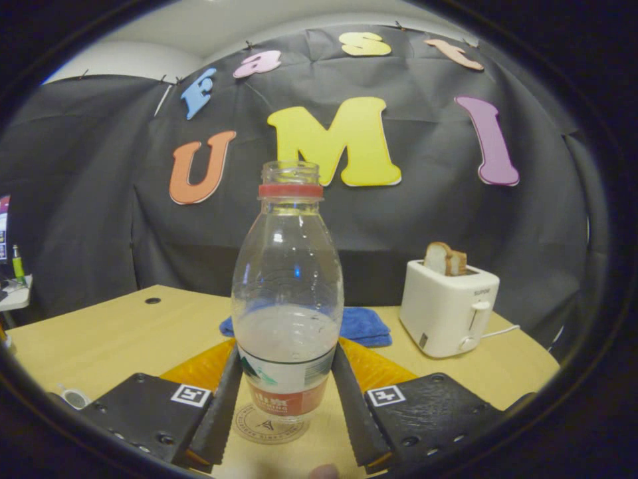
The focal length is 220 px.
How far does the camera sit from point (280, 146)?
It's 58cm away.
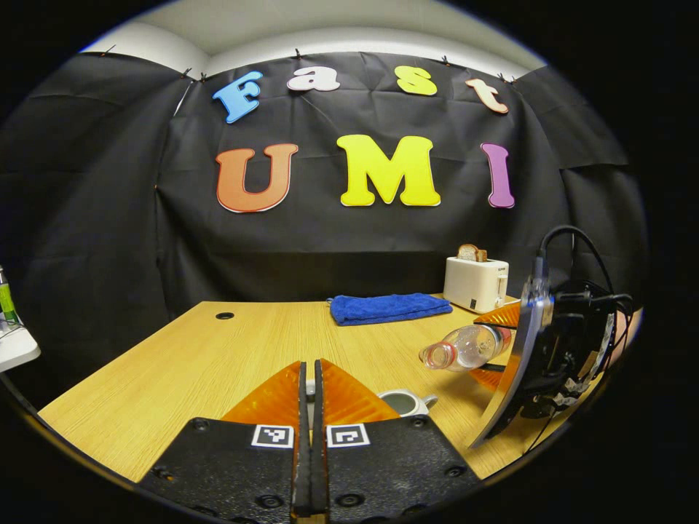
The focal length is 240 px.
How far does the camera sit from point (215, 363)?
It's 31cm away.
